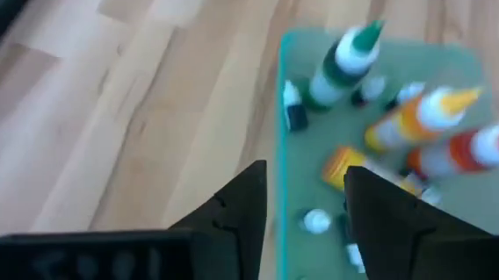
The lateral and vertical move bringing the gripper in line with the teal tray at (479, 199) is 19 cm to the right and 12 cm down.
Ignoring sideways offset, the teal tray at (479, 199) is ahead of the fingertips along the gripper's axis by 15 cm.
